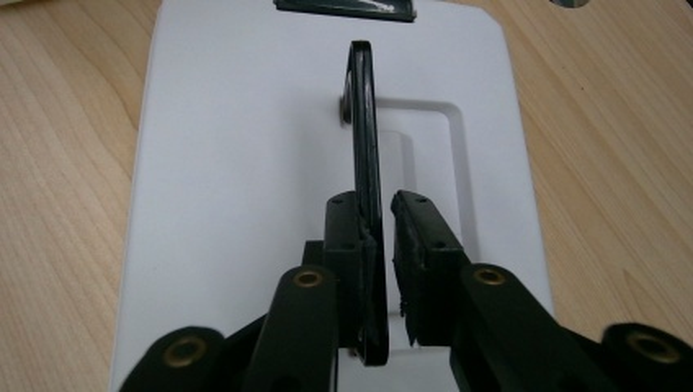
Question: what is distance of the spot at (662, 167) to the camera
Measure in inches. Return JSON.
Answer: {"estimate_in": 8.8}

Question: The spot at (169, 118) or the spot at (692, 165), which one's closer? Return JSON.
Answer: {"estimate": "spot at (169, 118)"}

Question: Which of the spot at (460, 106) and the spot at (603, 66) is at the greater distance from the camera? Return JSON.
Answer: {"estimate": "spot at (603, 66)"}

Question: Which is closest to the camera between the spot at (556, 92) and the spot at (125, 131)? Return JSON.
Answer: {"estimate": "spot at (125, 131)"}

